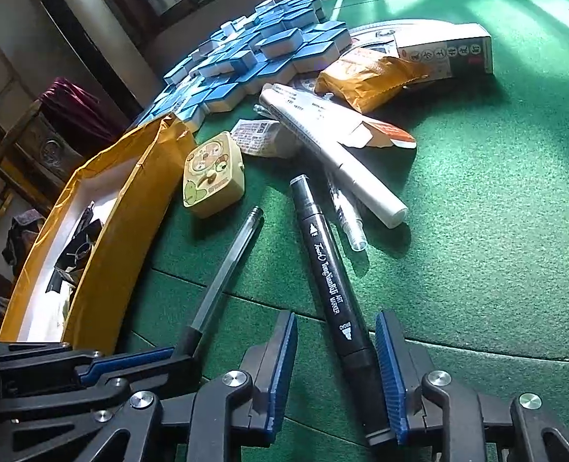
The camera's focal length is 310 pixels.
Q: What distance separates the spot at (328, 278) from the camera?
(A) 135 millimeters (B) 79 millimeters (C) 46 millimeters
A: A
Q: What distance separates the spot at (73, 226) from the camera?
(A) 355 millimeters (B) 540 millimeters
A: A
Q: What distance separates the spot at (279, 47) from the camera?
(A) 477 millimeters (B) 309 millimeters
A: B
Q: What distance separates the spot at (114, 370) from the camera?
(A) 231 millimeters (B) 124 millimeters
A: B
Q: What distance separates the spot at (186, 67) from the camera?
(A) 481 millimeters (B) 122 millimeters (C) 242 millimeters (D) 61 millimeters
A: A
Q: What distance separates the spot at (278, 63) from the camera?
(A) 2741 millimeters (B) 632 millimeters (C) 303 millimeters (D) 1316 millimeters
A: C
